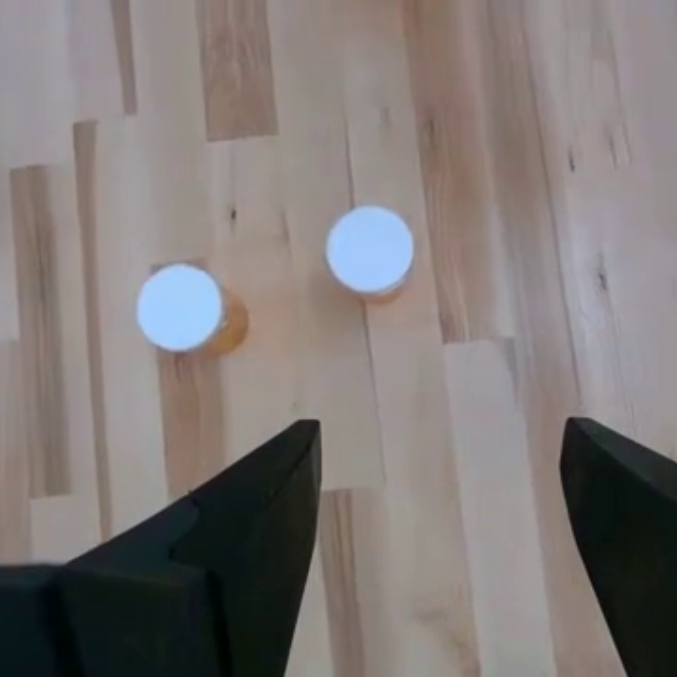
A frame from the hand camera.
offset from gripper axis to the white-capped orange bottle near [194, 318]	110 millimeters left; 43 millimeters down
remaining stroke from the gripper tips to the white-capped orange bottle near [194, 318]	203 millimeters
